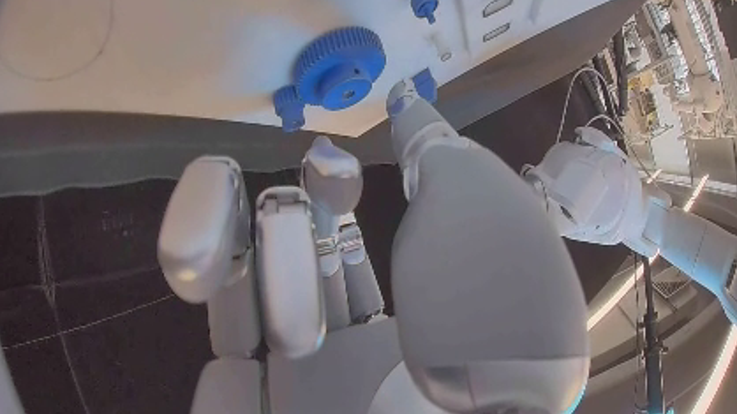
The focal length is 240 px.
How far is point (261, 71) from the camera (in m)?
0.12
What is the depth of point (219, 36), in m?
0.09
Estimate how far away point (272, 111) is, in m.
0.17
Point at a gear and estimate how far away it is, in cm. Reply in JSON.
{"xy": [339, 71], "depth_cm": 13.2}
